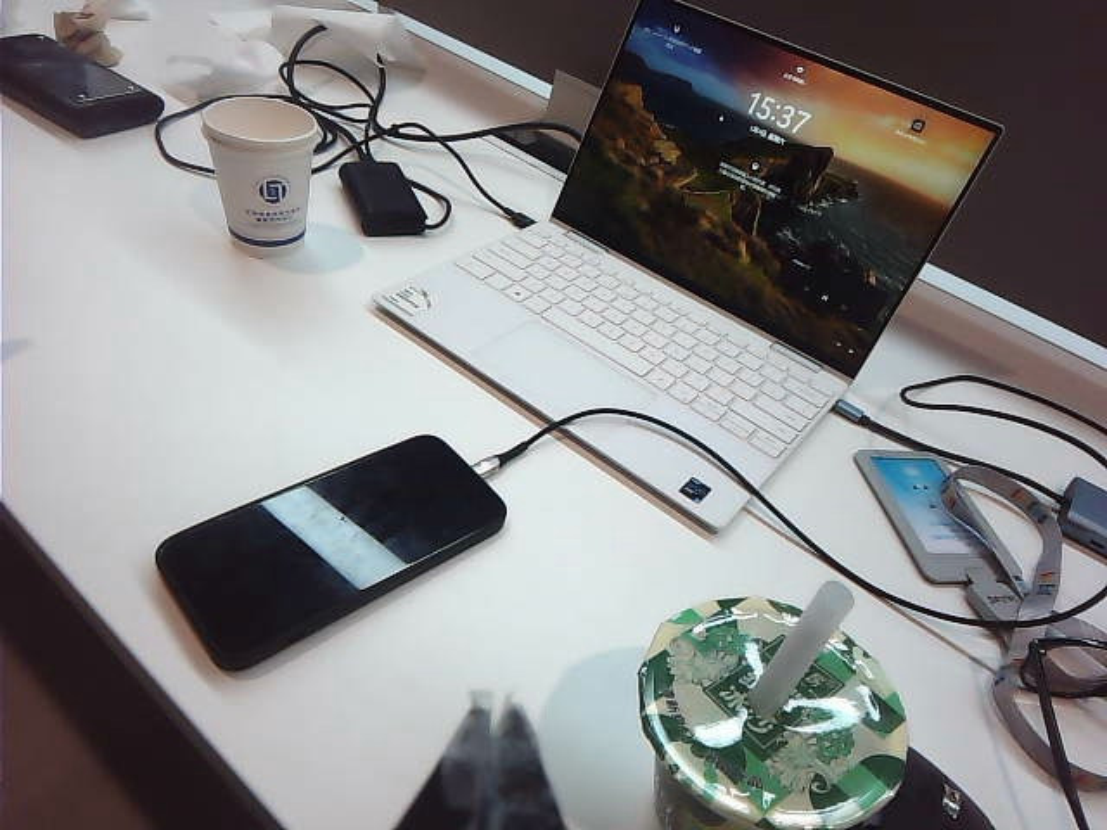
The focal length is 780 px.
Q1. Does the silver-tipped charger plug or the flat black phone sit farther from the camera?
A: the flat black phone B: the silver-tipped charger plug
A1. B

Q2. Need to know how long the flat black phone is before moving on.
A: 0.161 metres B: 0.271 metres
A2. A

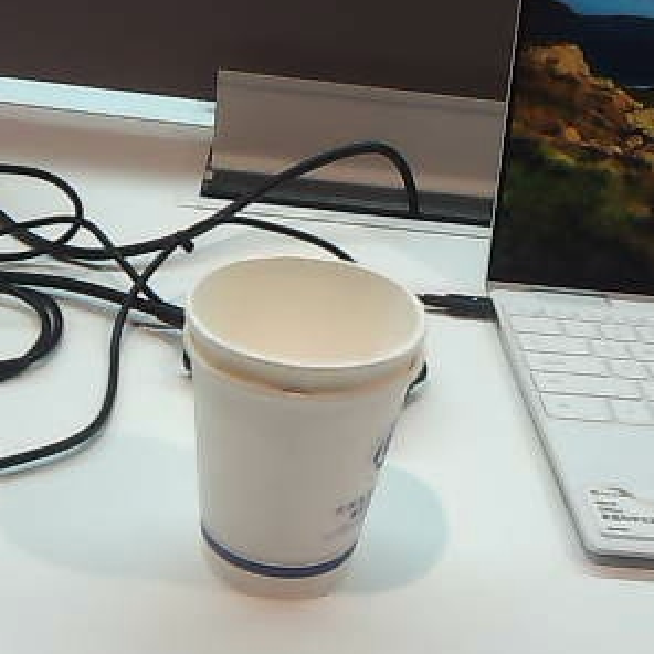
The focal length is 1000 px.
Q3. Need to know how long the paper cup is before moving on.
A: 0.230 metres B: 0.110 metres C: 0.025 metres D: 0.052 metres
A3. B

